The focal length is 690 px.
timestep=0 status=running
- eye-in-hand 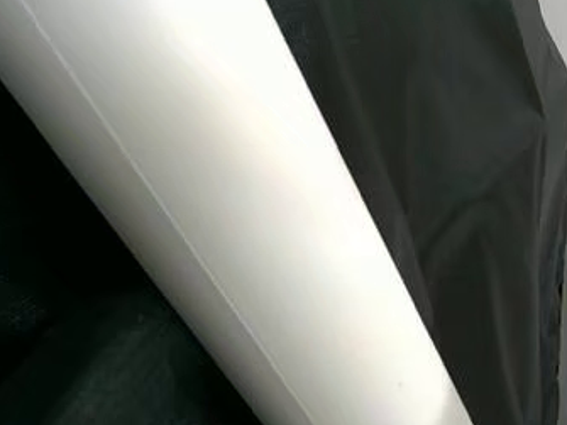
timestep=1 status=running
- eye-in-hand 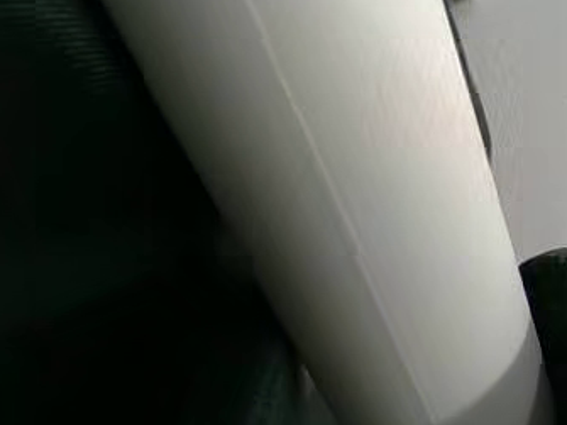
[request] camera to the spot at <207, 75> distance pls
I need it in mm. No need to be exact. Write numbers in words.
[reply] sixty-four millimetres
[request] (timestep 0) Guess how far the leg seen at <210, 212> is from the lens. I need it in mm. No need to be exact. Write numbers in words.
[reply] seventy-seven millimetres
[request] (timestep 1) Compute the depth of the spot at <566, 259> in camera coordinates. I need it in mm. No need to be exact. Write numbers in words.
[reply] eighty millimetres
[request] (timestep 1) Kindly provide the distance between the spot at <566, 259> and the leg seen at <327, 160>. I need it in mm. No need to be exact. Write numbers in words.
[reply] thirty-six millimetres
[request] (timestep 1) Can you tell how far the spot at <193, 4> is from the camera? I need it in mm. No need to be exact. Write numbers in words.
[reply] sixty-one millimetres
